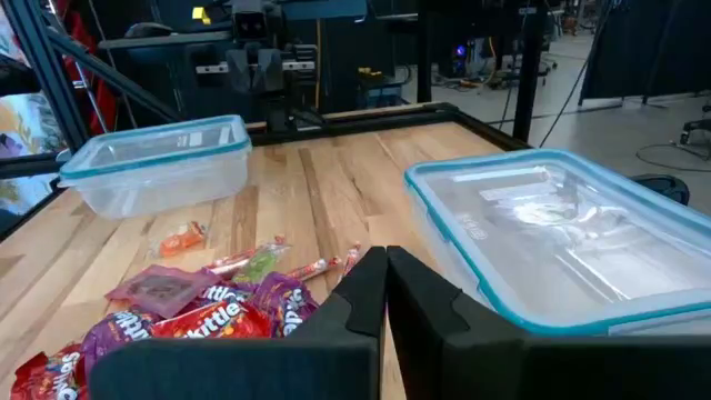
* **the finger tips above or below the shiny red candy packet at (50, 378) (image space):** above
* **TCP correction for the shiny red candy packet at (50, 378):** left: 23.2cm, then down: 15.6cm
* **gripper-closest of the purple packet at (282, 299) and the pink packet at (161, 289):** the purple packet
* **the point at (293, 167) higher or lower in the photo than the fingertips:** higher
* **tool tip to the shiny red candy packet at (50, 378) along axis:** 10.3cm
